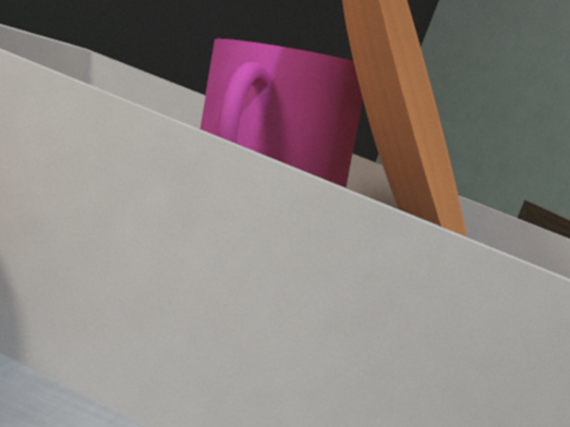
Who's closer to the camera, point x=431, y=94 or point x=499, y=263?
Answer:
Point x=499, y=263 is closest.
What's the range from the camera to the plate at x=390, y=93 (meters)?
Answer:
It's 0.433 m away.
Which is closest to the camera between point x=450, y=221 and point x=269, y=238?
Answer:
Point x=269, y=238 is closest.
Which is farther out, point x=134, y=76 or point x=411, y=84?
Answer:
The more distant is point x=134, y=76.
